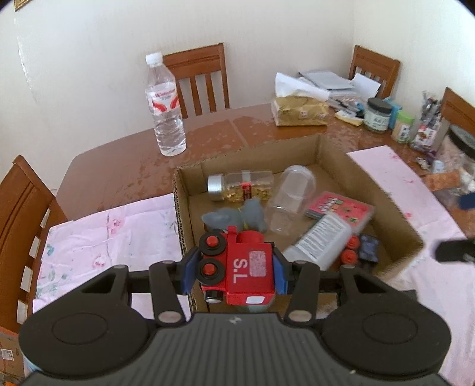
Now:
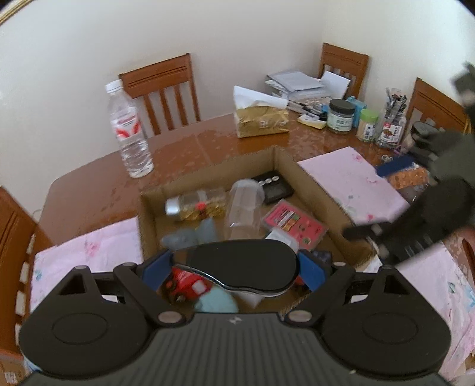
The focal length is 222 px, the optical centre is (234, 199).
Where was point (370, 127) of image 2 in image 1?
[406, 128]
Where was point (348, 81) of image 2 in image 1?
[378, 84]
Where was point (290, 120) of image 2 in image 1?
[328, 114]
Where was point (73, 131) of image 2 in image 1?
[98, 112]
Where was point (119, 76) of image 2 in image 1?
hidden
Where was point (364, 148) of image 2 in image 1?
[399, 149]
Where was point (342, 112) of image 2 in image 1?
[380, 111]
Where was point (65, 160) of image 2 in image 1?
[87, 140]
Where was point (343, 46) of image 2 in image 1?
[375, 50]
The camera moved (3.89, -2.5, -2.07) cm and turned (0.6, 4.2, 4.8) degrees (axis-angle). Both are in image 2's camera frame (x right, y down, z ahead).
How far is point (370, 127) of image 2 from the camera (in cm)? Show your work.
Same point in image 1: (406, 128)
Lens distortion: too large to triangulate
Depth ≈ 45.8 cm
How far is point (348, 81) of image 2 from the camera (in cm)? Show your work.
Same point in image 1: (378, 84)
Lens distortion: too large to triangulate
Depth ≈ 104.8 cm
